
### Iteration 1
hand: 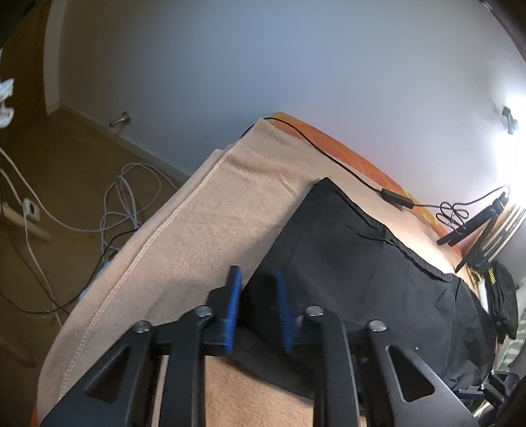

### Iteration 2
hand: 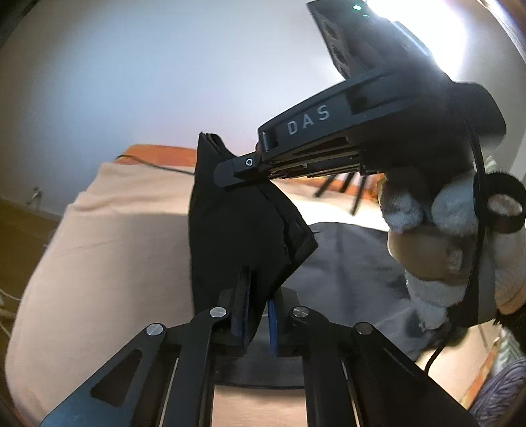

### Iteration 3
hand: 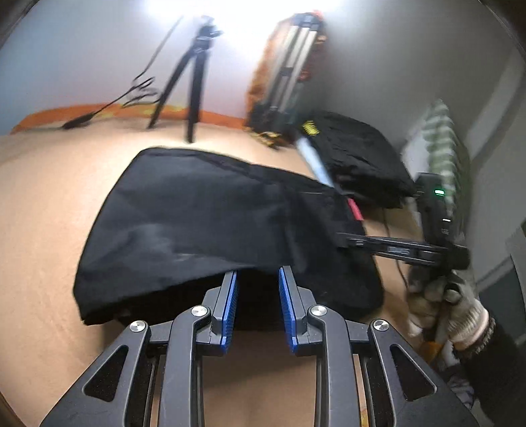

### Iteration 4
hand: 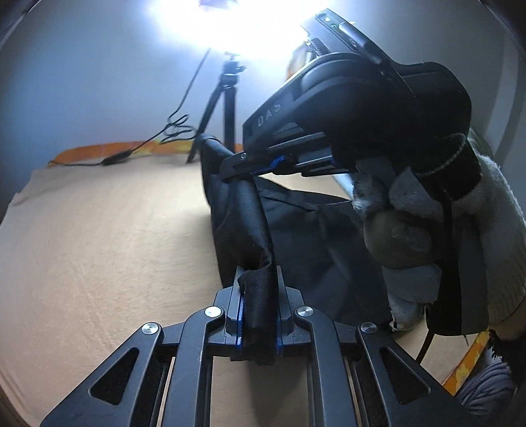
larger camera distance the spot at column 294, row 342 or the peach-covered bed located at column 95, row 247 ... The peach-covered bed located at column 95, row 247.
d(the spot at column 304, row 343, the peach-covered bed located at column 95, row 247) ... 0.244 m.
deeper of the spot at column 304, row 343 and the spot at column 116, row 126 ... The spot at column 116, row 126.
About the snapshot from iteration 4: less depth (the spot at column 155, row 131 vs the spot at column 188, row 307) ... The spot at column 188, row 307.
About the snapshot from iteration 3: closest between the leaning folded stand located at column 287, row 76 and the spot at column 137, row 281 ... The spot at column 137, row 281.
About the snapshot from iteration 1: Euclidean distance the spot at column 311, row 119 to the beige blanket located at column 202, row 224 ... 0.302 m.
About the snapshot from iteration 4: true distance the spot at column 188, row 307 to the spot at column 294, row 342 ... 0.134 m.
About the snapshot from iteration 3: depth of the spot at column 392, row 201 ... 0.357 m.
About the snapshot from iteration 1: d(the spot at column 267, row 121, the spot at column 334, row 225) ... 0.190 m.
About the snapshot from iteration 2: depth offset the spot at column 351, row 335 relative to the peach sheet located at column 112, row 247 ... -0.113 m.
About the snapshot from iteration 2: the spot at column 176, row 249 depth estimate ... 0.201 m.
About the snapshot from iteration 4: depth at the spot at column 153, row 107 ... 0.357 m.
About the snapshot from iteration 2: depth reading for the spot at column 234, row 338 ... 0.065 m.
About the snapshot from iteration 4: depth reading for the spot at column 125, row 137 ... 0.383 m.
